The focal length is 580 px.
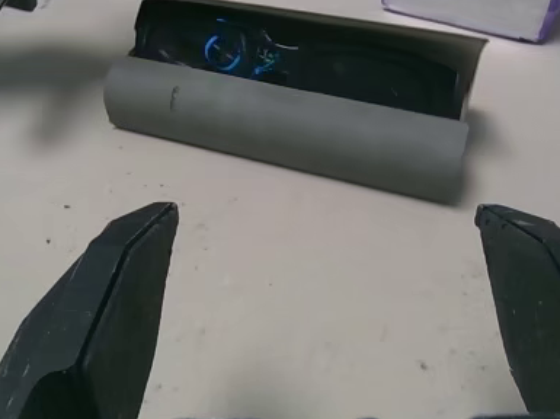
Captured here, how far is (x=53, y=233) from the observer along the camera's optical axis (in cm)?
20.4

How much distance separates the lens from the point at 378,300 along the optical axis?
0.617 ft

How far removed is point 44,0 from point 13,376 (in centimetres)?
32.2

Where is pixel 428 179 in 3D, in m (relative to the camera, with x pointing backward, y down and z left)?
(-0.213, -0.011, -0.056)

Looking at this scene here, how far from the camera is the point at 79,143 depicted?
24.1cm

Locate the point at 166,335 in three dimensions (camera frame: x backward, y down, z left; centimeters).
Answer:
(-17.6, 3.8, 3.4)

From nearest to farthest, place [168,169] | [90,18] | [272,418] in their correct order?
[272,418]
[168,169]
[90,18]

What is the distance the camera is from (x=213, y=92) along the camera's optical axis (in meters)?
0.232

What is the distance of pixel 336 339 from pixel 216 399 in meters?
0.041

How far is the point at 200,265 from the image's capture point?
19.6cm

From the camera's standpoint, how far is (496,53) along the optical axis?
1.005 ft

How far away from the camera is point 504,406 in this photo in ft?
0.536

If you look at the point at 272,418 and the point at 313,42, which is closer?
the point at 272,418

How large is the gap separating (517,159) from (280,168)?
101mm

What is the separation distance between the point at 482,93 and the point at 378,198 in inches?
3.80

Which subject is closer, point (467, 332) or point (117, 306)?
point (117, 306)

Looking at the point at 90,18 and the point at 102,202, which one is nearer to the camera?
the point at 102,202

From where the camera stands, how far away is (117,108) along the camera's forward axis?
242mm

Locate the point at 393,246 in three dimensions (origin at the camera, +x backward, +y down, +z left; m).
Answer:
(-0.205, 0.013, -0.041)

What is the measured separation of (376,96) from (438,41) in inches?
1.42

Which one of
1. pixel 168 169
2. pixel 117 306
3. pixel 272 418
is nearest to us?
pixel 117 306

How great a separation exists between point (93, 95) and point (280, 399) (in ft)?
0.569

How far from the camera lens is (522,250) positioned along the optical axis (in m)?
0.105
